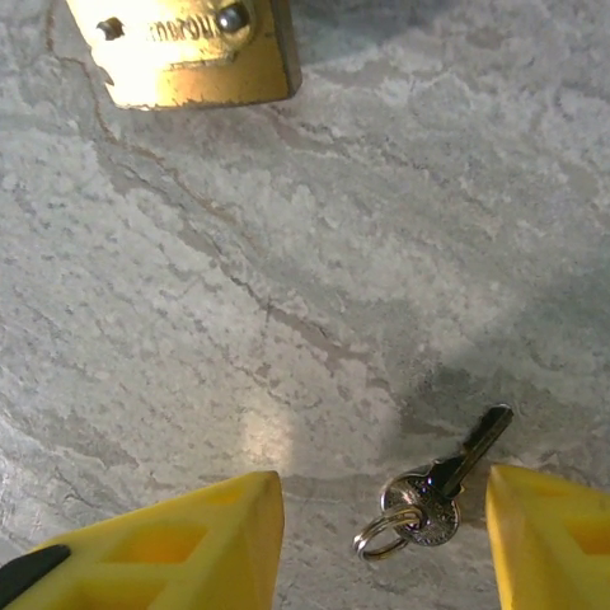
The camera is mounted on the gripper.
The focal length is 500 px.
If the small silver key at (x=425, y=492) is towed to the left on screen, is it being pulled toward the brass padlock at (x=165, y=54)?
Yes.
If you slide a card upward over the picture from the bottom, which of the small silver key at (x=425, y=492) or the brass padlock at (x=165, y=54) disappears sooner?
The small silver key.
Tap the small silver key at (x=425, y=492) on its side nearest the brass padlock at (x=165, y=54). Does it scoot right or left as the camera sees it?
Right.
